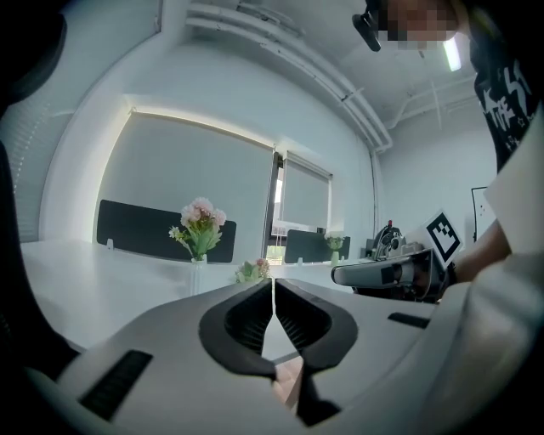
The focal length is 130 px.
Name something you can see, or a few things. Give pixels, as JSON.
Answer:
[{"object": "clear vase", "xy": [197, 274]}]

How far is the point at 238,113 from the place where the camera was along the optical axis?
779 millimetres

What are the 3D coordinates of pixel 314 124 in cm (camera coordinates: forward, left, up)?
(116.6, -47.0, 99.8)

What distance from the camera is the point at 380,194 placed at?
180.0 cm

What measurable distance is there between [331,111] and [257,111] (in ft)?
4.11

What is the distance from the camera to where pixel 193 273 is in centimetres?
28.7

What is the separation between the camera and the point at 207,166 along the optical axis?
799 mm

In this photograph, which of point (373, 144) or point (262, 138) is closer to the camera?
point (262, 138)

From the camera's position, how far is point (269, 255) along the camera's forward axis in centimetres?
109.9

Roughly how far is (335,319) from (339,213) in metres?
1.47

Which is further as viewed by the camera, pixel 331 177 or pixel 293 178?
pixel 331 177

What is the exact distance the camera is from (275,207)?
1160 mm

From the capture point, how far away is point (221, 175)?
0.84 m

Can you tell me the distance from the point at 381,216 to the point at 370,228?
1.315ft

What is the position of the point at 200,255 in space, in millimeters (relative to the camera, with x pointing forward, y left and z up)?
(319, 195, -106)

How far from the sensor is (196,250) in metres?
0.32

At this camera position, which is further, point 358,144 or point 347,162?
point 358,144

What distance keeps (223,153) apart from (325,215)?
119.7cm
